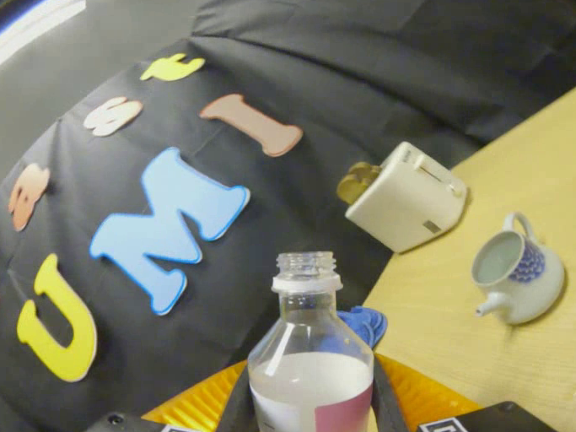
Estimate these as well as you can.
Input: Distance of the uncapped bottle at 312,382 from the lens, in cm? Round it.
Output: It's 9 cm away.
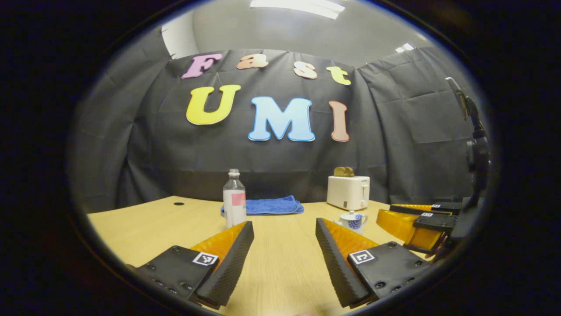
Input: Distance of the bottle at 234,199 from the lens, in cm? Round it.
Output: It's 35 cm away.
